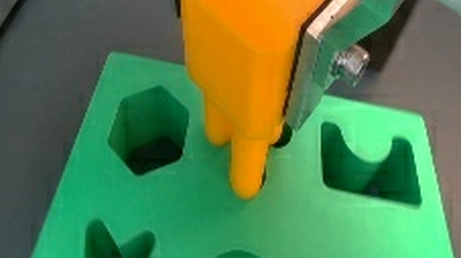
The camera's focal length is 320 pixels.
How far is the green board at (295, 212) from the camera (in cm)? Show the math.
True size ≈ 22.8 cm
Endpoints: (49, 212), (441, 212)
Apparent size = 441 − 49 = 392 px
Distance from the camera = focal length × true size ÷ apparent size = 320 × 22.8 ÷ 392 = 18.6 cm
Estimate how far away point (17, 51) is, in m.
0.29
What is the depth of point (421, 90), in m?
0.30
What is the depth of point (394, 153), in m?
0.22
